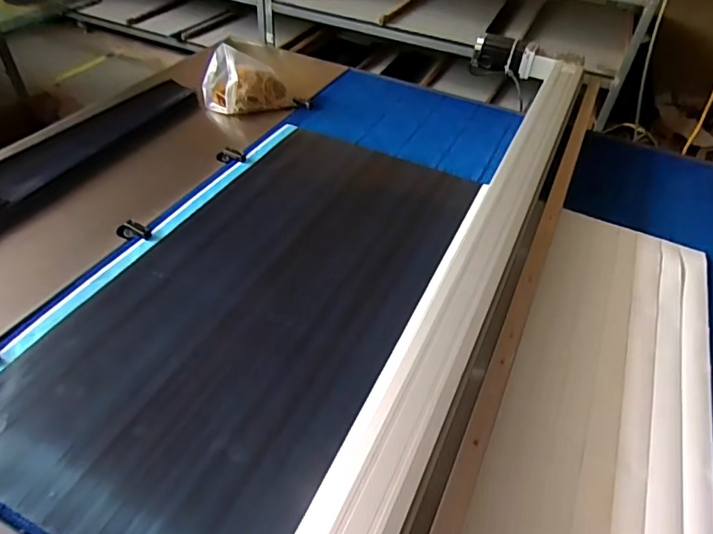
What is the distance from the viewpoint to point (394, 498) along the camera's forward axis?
504 mm

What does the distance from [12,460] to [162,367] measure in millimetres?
200

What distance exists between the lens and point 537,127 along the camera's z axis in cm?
108.3

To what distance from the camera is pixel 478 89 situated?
2.653 m

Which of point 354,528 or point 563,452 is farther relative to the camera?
point 563,452

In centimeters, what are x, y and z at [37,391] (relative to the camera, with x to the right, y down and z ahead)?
(-43.4, 16.9, 69.4)

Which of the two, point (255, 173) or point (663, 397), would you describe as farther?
point (255, 173)

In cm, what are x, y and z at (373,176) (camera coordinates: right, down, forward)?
(3.7, -19.7, 109.8)

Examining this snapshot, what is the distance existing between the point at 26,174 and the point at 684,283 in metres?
1.228

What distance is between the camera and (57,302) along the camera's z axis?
0.798 meters

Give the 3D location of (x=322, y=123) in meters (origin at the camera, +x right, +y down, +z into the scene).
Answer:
(-0.081, -0.344, 1.205)

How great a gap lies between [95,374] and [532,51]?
1.310 metres

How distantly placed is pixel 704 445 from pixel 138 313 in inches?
33.12

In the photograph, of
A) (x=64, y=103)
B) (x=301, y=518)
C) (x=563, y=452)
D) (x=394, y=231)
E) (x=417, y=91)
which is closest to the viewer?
(x=301, y=518)

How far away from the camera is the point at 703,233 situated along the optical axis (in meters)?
1.002

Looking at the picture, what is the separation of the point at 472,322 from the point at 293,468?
0.977 ft

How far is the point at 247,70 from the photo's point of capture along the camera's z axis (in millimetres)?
1245

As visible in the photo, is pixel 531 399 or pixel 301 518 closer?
pixel 301 518

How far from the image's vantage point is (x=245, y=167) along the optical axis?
108.3cm

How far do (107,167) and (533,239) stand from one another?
0.865m

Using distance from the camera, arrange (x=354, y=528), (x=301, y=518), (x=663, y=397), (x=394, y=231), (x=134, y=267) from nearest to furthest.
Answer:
(x=354, y=528) → (x=301, y=518) → (x=663, y=397) → (x=134, y=267) → (x=394, y=231)

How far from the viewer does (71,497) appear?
596 millimetres

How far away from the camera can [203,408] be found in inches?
26.80
